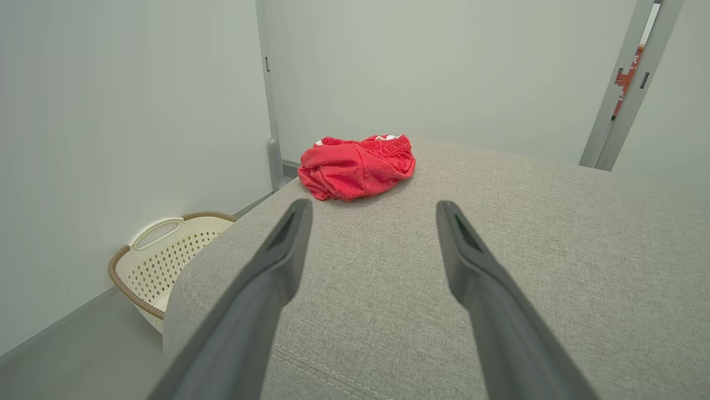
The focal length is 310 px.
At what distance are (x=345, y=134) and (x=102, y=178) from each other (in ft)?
2.194

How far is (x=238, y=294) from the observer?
0.235ft

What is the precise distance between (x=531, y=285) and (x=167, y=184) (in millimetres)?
722

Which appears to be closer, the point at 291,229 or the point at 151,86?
the point at 291,229

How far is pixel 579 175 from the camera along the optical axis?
0.455 metres

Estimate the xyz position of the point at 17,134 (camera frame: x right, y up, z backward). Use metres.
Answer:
(-0.513, 0.099, -0.460)

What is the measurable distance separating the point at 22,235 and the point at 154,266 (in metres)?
0.251

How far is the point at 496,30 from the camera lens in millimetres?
731

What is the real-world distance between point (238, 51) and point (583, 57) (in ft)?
2.657

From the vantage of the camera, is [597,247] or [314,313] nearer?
[314,313]

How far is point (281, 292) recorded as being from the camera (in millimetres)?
82

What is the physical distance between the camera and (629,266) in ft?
0.942

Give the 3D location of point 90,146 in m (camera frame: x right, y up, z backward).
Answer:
(-0.470, 0.096, -0.550)

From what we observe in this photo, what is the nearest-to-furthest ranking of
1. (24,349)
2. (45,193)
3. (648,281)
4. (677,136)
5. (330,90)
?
(648,281) < (45,193) < (24,349) < (677,136) < (330,90)

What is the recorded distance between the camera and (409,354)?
0.791 feet

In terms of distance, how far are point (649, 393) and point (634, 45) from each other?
2.466ft

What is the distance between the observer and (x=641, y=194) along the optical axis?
405 millimetres

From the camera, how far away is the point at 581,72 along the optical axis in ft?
2.280

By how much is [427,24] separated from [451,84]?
0.168 m

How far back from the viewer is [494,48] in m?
0.751

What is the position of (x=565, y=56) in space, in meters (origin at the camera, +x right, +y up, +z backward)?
(0.492, 0.336, -0.694)

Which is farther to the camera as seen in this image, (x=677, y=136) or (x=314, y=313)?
(x=677, y=136)

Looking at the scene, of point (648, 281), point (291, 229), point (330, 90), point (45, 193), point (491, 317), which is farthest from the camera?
point (330, 90)
